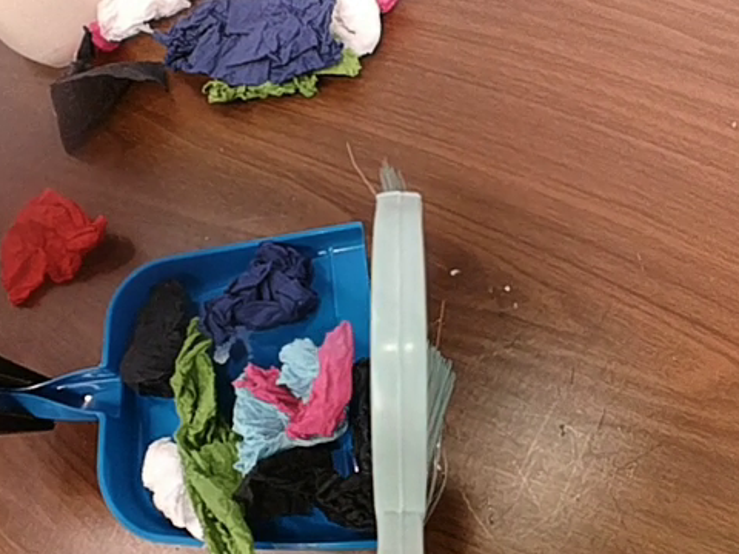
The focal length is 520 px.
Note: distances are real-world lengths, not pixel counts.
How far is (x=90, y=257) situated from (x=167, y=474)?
138mm

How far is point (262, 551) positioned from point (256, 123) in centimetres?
20.5

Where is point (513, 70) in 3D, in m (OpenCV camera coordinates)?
(0.072, -0.105, 0.244)

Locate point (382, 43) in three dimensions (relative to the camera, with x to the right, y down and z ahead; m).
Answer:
(0.006, -0.129, 0.270)

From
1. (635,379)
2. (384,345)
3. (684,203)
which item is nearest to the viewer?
(384,345)

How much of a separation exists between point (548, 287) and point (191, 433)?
14.3 centimetres

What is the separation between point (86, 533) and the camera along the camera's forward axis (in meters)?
0.192

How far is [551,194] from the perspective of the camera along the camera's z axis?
0.211 meters

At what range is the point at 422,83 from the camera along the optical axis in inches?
9.88

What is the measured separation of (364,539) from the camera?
0.539 feet

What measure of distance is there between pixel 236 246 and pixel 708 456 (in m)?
0.202

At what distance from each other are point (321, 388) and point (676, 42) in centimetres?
25.7

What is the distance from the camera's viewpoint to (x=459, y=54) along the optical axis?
10.05 inches

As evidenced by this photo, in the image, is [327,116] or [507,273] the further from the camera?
[327,116]

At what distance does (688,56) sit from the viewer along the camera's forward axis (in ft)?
0.748

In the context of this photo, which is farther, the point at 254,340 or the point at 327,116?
the point at 327,116

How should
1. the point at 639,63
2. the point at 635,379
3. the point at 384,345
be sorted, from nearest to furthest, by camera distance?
the point at 384,345 → the point at 635,379 → the point at 639,63

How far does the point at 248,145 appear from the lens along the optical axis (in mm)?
258

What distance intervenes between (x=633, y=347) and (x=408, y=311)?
128 mm

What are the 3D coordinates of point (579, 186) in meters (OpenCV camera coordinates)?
(0.090, -0.039, 0.210)

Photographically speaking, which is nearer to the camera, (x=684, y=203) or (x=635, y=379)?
(x=635, y=379)

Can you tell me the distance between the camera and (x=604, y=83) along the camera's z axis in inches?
9.05

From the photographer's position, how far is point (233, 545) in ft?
0.467
